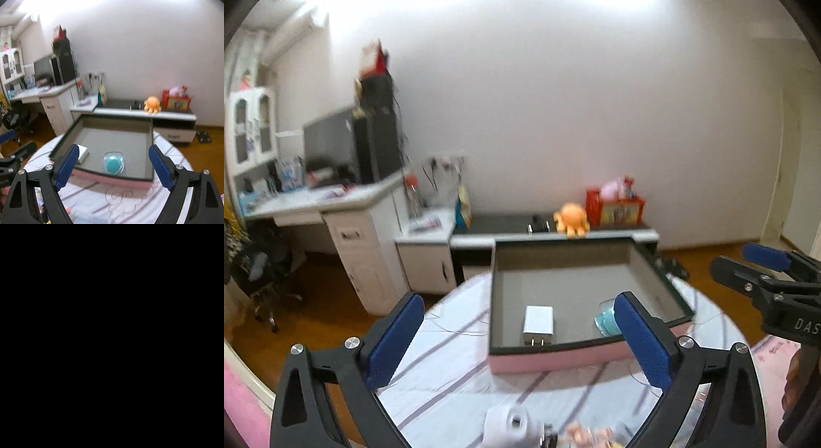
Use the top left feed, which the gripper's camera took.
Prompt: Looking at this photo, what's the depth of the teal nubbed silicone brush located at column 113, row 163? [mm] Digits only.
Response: 245

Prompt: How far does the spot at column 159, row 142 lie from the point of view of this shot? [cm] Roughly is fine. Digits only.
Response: 32

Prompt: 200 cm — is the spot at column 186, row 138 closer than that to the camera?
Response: Yes

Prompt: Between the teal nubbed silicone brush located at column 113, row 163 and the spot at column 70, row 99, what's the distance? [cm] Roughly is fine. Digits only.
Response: 112

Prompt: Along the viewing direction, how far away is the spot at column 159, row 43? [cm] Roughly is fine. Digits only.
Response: 93

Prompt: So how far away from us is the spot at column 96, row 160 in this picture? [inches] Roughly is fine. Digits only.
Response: 11

